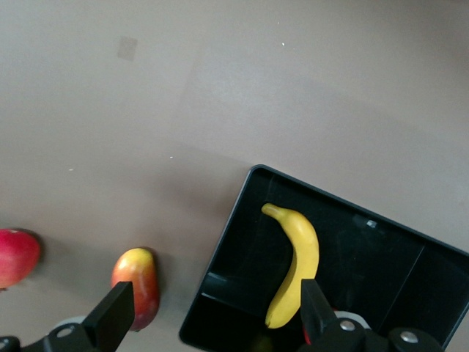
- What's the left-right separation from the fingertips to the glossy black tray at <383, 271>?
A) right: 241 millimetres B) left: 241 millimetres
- A
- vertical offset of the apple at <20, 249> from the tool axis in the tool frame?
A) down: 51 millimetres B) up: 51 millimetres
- A
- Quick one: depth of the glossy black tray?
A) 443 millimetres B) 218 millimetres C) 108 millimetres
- A
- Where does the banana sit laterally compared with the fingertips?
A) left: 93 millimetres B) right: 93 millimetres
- B
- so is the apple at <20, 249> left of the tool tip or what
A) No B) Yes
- B
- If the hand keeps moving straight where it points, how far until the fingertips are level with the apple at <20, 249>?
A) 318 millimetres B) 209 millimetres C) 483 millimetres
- B
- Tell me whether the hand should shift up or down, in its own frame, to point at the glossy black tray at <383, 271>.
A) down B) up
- A
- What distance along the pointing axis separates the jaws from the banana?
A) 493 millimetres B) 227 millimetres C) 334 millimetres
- B
